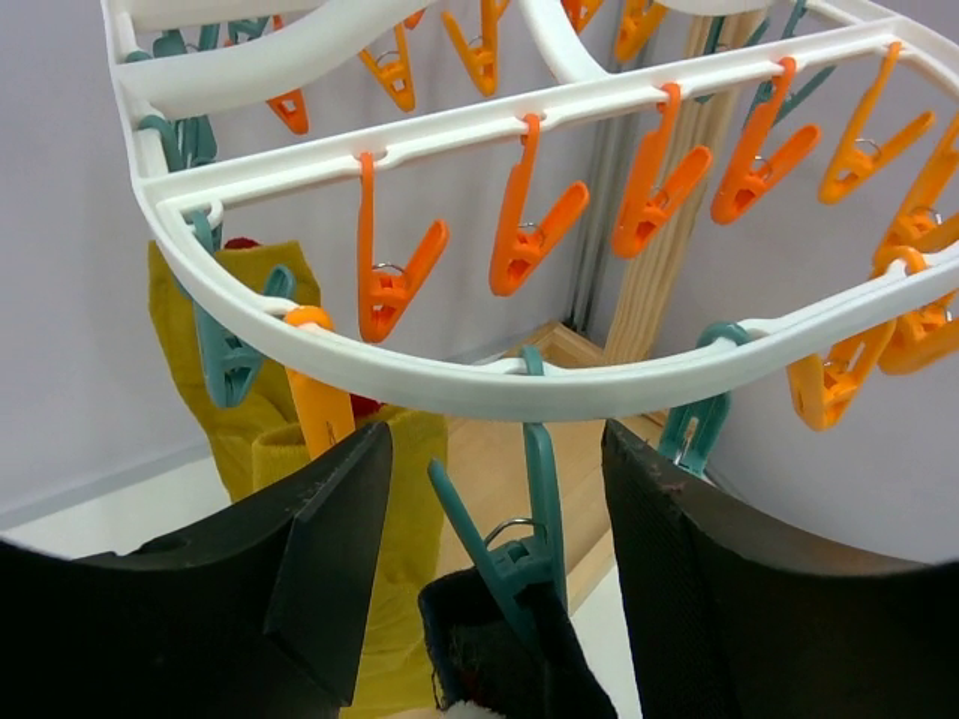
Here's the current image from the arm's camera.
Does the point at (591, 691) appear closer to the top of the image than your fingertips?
No.
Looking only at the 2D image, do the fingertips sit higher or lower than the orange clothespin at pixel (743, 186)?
Lower.
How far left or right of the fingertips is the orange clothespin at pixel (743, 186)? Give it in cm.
12.2 cm to the right.
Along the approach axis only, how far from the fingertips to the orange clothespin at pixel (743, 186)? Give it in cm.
Approximately 16.7 cm.
